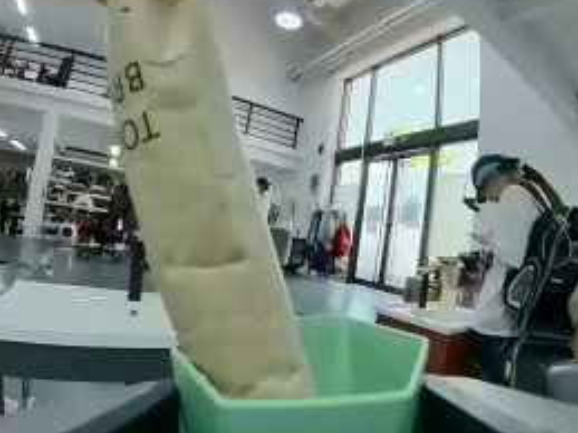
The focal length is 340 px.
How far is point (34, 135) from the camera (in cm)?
495.9
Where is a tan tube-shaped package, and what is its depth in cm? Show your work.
Position in the image: (217, 271)
Endpoints: (127, 177), (241, 145)
Span in the image = sqrt((241 - 127)^2 + (177 - 145)^2) = 118 px
Real span: about 3.4 cm
Depth = focal length * real span / span in the image = 340 * 3.4 / 118 = 9.8 cm
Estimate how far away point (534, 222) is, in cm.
107.3
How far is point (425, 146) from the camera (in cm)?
523.1
